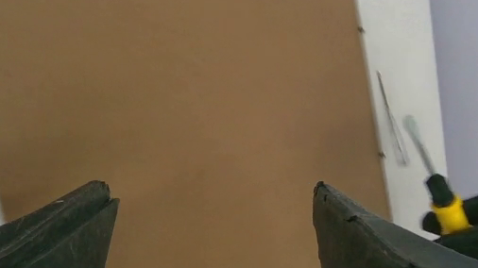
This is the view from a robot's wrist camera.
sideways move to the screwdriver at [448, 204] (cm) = 15 right
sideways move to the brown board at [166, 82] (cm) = 4 left
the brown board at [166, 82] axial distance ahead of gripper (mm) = 134
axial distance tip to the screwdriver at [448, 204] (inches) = 2
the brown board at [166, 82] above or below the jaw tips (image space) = above
